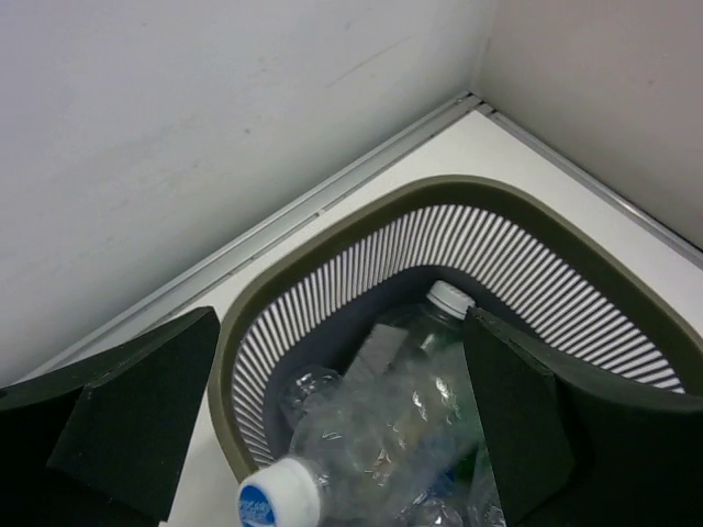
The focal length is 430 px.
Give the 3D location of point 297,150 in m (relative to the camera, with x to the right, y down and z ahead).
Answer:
(-0.085, -0.165, 0.627)

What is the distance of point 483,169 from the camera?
2.337ft

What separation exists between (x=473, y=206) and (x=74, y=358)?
52.3 cm

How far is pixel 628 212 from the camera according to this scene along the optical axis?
70.1cm

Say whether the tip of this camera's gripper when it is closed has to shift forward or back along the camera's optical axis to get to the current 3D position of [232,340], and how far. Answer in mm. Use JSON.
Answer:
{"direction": "forward", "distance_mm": 85}

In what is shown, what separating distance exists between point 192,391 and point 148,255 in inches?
19.03

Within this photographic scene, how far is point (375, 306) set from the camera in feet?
1.294

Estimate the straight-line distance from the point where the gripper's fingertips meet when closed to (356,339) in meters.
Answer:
0.268

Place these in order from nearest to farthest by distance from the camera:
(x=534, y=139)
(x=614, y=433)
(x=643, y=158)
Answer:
(x=614, y=433) → (x=643, y=158) → (x=534, y=139)

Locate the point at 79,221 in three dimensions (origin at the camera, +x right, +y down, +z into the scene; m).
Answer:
(-0.294, -0.046, 0.455)

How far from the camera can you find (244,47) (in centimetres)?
45.6

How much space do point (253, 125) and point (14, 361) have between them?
1.343 feet

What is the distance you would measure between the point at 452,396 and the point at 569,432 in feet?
1.002

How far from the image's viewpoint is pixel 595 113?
718mm

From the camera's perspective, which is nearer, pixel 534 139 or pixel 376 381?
pixel 376 381

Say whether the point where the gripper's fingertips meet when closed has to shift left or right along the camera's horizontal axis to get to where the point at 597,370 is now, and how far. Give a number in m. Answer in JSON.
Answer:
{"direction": "right", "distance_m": 0.058}

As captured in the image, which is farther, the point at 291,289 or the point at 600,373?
the point at 291,289

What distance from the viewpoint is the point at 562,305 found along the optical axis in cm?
31.6

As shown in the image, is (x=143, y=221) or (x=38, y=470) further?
(x=143, y=221)

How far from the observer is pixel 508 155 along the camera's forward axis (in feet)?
2.404

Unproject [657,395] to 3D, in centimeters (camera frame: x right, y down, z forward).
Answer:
(5.1, 2.2, 7.3)

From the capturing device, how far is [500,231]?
31.9cm

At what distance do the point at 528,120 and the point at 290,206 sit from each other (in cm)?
49.7

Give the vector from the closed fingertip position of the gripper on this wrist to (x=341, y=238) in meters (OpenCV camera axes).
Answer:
(-0.003, -0.035, 0.128)

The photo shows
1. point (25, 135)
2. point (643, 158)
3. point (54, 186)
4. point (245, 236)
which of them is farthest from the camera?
point (643, 158)

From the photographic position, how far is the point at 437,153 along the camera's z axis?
28.59 inches

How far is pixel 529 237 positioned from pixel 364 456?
0.669 ft
